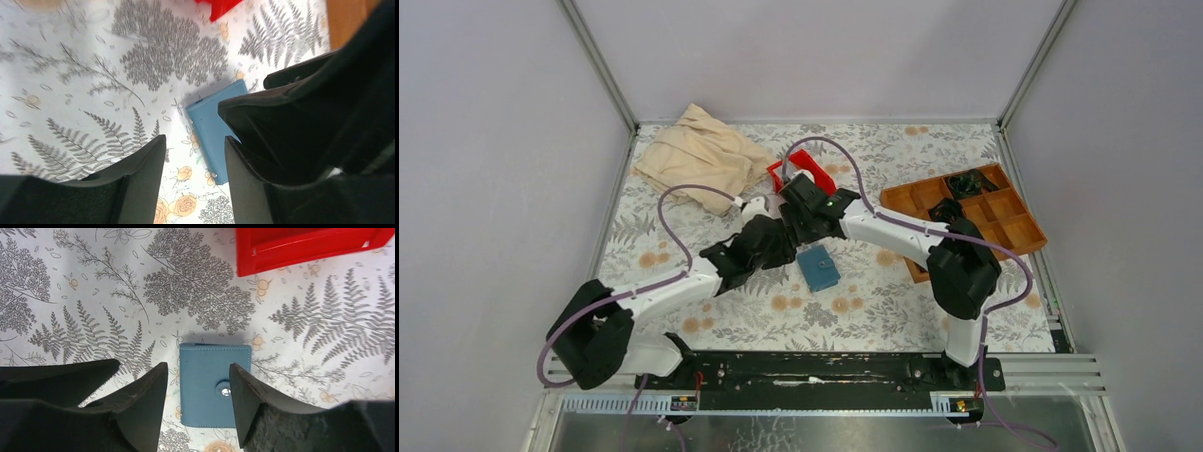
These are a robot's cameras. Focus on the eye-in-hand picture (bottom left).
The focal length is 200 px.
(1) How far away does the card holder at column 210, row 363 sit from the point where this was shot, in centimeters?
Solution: 21.4
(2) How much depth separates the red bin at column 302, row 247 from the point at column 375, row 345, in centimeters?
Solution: 5.7
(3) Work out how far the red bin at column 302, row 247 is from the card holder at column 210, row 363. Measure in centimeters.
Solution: 13.3
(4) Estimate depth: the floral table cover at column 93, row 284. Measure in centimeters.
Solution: 21.8
